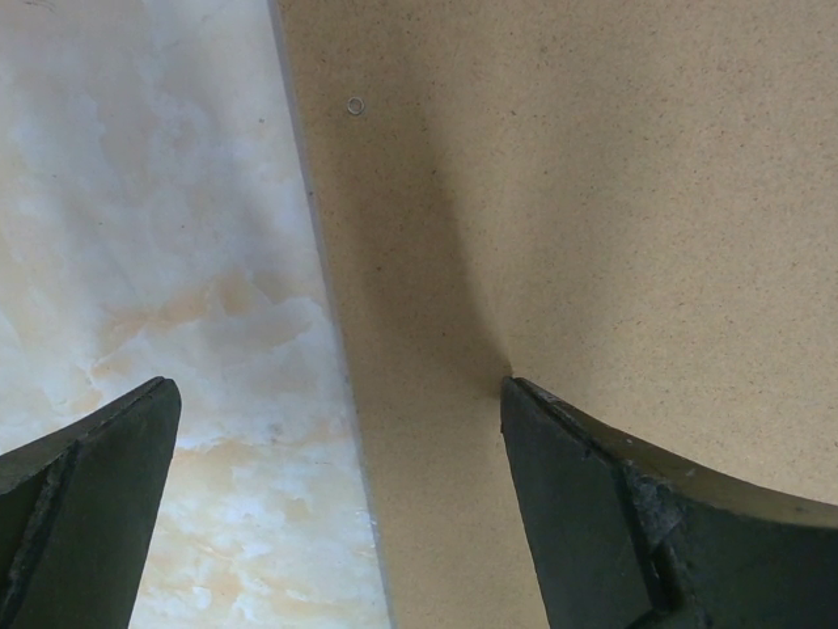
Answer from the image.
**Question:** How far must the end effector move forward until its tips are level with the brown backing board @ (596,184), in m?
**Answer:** ~0.022 m.

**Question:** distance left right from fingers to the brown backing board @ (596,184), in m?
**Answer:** 0.058 m to the right.

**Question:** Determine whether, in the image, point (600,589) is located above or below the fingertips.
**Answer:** Below.

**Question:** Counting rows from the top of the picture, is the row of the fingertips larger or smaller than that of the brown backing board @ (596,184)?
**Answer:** Larger.

